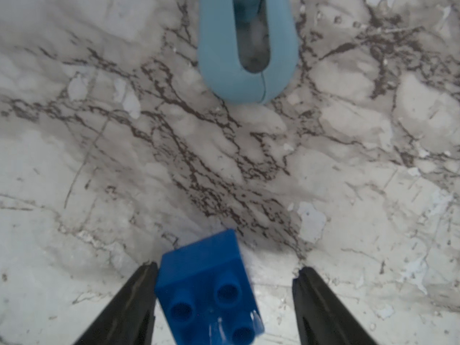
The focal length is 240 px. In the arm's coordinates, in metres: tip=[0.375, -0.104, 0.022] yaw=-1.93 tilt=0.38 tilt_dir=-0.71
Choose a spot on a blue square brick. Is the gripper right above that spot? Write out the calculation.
Blue square brick: pixel (207, 292)
Going straight down, the gripper lands at: (223, 276)
Offset right in the image ~ -0.007 m
Offset up in the image ~ 0.004 m
Image right, in the arm's axes = (cos(yaw), sin(yaw)) = (cos(-1.93), sin(-1.93)) = (-0.352, -0.936)
Image up, in the arm's axes = (-sin(yaw), cos(yaw)) = (0.936, -0.352)
Move = offset right * image right + offset up * image up = -0.007 * (-0.352, -0.936) + 0.004 * (0.936, -0.352) = (0.006, 0.005) m
Goal = tip + move = (0.375, -0.104) + (0.006, 0.005) = (0.381, -0.099) m
Length of the move = sqrt(0.006**2 + 0.005**2) = 0.008 m
Lined up (within 0.02 m)? 0.008 < 0.02, so yes
